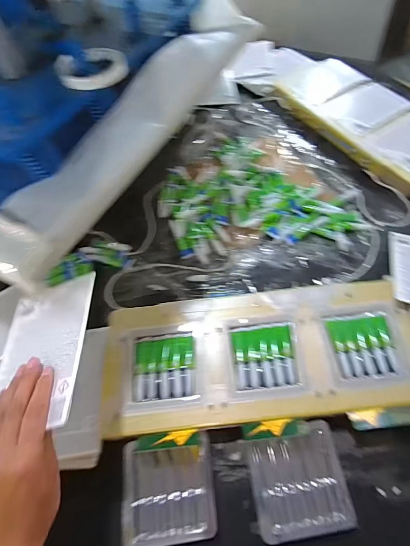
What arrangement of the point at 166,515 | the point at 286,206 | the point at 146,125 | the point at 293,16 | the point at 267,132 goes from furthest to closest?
the point at 293,16 → the point at 267,132 → the point at 286,206 → the point at 146,125 → the point at 166,515

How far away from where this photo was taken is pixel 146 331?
486mm

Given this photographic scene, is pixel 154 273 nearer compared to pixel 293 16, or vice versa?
pixel 154 273

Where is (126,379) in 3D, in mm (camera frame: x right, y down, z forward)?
(-102, 139, 458)

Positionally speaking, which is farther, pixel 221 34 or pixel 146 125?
pixel 221 34

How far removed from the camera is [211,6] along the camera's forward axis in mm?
619

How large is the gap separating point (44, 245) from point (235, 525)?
1.325 ft

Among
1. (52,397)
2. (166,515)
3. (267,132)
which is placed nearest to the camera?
(52,397)

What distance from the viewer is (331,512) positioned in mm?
382

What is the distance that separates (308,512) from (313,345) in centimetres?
18.4

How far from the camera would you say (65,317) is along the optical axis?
0.396 m

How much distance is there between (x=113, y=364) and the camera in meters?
0.470

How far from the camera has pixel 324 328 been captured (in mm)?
456

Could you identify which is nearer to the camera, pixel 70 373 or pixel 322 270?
pixel 70 373

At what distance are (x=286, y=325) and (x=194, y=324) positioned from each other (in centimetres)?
13.0

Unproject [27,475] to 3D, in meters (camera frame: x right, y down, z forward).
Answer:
(-0.144, 0.164, 0.297)

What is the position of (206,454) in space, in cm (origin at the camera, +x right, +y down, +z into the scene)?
(0.3, 21.7, 42.0)

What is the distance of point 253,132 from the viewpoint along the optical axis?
717 millimetres

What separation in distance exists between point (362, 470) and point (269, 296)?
0.238 meters

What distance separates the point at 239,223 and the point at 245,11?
233.8 centimetres

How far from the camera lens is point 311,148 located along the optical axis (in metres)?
0.676

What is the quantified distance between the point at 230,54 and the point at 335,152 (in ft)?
1.014

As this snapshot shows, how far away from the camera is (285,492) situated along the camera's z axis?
39.6 centimetres
